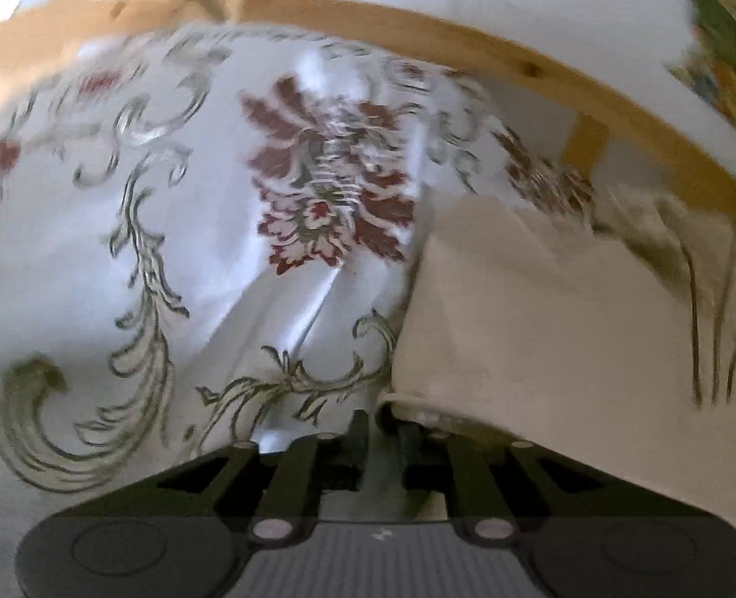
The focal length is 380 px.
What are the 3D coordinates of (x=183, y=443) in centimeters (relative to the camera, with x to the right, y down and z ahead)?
(-7.6, 5.7, 13.1)

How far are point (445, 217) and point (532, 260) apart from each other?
0.073 metres

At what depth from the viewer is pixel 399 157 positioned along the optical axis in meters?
0.293

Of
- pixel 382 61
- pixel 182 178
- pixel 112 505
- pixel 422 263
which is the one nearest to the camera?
pixel 112 505

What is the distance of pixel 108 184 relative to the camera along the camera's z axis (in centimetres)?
16.0

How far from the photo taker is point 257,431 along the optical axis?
0.138m

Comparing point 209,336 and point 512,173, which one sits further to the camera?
point 512,173

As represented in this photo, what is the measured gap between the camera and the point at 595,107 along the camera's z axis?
1.266 ft

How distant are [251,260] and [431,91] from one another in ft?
0.937

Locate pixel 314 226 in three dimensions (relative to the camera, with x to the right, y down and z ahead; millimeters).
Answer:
(-32, -43, 217)

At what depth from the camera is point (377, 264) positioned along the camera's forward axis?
9.70 inches

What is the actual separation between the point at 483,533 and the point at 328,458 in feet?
0.167

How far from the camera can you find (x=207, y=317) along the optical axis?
6.47 inches

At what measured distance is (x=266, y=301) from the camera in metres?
0.180

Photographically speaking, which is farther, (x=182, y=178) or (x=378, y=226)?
(x=378, y=226)

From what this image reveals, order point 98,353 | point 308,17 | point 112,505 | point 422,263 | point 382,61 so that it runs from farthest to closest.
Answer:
1. point 308,17
2. point 382,61
3. point 422,263
4. point 98,353
5. point 112,505

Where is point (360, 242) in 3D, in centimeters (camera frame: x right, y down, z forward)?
(-0.5, -3.8, 25.1)

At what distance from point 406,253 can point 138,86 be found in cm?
23.2

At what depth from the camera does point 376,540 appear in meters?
0.053

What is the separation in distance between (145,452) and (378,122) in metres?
0.294

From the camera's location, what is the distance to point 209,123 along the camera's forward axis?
20.1cm

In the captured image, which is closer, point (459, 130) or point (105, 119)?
point (105, 119)

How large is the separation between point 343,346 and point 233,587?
16.4cm
